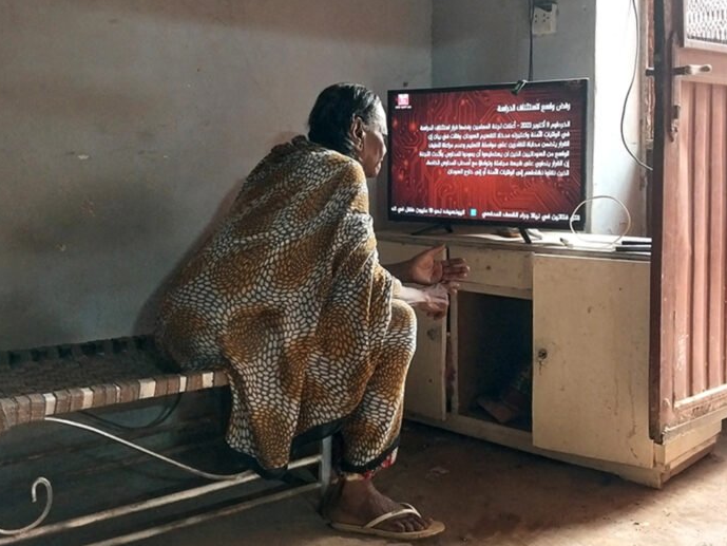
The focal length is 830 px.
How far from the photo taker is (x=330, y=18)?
10.1 feet

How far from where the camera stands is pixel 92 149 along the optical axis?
2513 millimetres

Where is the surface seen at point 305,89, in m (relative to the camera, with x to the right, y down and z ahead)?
(-0.21, -0.67, 3.01)

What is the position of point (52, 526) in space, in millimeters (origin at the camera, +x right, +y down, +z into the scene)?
(-680, 553, 1860)

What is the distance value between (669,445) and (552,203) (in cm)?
81

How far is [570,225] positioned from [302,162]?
95 centimetres

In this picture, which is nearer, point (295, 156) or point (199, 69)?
point (295, 156)

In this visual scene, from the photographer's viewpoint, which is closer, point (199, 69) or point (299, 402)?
point (299, 402)

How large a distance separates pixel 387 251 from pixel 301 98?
0.63 metres

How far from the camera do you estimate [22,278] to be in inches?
95.0

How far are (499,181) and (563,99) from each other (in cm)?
34

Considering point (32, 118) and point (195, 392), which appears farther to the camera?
point (195, 392)

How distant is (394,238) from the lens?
297 cm

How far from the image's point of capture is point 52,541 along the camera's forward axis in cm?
214

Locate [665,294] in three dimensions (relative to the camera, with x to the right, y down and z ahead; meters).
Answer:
(0.80, 0.06, 2.19)

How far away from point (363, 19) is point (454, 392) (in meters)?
1.45

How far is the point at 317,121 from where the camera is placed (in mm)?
2263

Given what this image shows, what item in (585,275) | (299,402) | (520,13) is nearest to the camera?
(299,402)

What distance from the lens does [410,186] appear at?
302cm

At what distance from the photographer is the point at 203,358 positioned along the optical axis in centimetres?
205

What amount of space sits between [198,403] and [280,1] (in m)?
1.41

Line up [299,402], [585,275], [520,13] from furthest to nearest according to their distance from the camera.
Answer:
[520,13] > [585,275] > [299,402]

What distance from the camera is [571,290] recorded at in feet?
8.05
